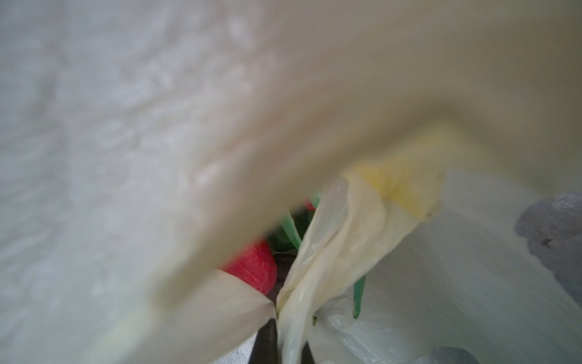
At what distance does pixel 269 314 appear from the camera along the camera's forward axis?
103 millimetres

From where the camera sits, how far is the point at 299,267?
7.8cm

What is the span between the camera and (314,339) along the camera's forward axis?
15.8cm

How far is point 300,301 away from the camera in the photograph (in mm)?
69

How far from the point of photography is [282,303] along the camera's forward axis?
7.4 centimetres
